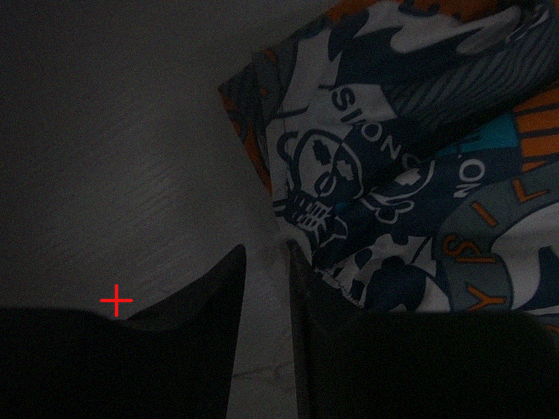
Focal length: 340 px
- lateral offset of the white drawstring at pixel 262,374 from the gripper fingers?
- Left 0.5 cm
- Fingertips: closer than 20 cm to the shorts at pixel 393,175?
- Yes
